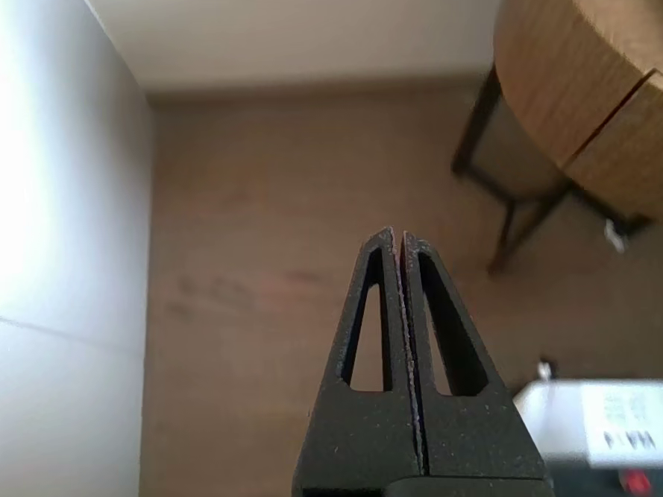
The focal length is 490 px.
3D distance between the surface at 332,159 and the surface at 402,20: 12.1 inches
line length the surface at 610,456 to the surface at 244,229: 29.2 inches
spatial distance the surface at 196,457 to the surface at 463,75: 36.2 inches
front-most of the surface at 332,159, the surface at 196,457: the surface at 196,457
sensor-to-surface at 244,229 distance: 39.7 inches
